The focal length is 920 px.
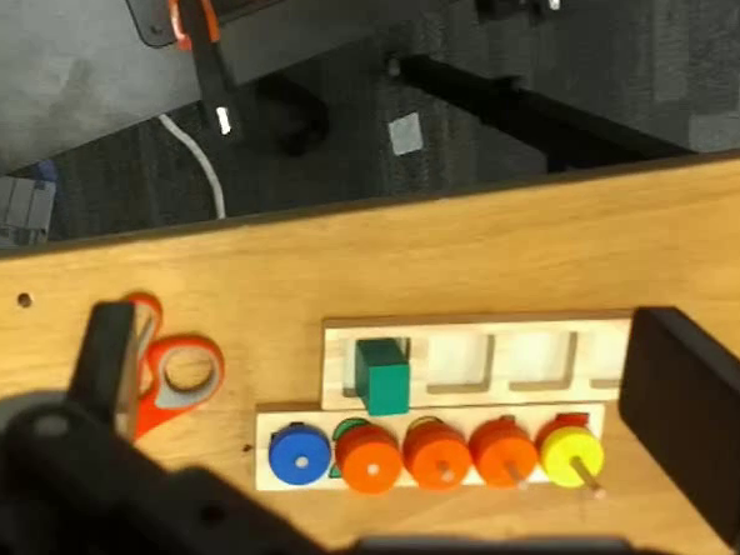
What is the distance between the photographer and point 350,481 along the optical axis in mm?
555

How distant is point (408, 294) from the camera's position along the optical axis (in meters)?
0.56

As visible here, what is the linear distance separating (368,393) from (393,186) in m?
0.90

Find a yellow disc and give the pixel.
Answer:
[570, 448]

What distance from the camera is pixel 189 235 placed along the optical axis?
1.685ft

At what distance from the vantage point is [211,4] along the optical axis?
586 millimetres

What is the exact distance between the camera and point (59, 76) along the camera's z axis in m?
0.60

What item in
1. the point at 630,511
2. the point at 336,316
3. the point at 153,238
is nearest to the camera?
the point at 153,238

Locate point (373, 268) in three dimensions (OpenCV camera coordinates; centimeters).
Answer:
(0.1, -0.6, 54.6)

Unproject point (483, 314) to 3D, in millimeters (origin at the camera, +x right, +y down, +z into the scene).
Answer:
(65, 21, 572)

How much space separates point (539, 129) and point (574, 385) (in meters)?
0.32

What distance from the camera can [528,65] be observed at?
1428 millimetres

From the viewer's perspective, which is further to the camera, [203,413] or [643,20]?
[643,20]

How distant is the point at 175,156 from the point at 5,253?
2.715 ft

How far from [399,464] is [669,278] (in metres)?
0.20

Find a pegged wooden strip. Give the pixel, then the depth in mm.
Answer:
(273, 430), 558 mm

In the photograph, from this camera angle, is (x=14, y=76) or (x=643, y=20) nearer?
(x=14, y=76)

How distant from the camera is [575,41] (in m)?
1.43

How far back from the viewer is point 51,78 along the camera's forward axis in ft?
1.97
